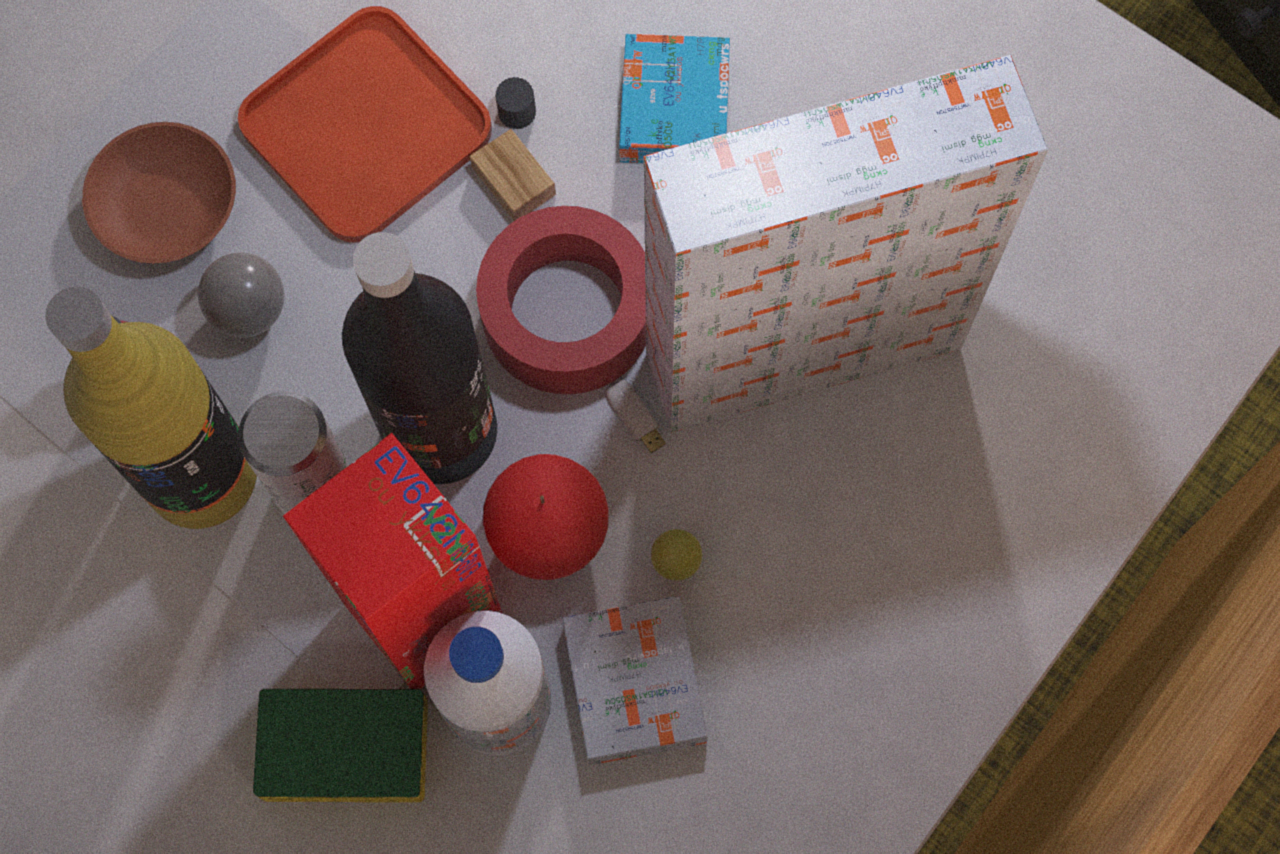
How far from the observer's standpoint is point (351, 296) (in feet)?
4.476

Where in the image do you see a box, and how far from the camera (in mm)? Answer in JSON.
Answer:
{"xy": [394, 554], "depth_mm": 1076}

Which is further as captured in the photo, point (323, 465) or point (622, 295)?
point (622, 295)

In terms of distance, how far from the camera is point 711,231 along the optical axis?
40.86 inches

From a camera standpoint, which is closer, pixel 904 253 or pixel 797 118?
pixel 797 118

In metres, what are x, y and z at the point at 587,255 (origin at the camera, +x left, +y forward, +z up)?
(0.035, 1.355, 0.115)

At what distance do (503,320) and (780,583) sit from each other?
248 mm

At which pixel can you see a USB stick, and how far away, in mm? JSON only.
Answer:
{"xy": [635, 415], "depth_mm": 1330}

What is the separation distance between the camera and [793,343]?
1231 mm

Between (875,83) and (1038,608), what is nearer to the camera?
(1038,608)

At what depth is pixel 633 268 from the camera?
51.86 inches

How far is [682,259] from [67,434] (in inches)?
19.92

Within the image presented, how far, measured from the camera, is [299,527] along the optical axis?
108.1 centimetres

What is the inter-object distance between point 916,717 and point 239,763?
43.0 centimetres

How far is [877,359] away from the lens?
1.314 metres

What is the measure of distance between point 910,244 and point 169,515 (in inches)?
19.98

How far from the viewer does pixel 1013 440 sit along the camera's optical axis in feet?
4.368

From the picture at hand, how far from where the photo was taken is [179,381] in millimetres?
1136

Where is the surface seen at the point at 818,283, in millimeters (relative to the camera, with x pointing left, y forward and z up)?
(-101, 1141, 81)
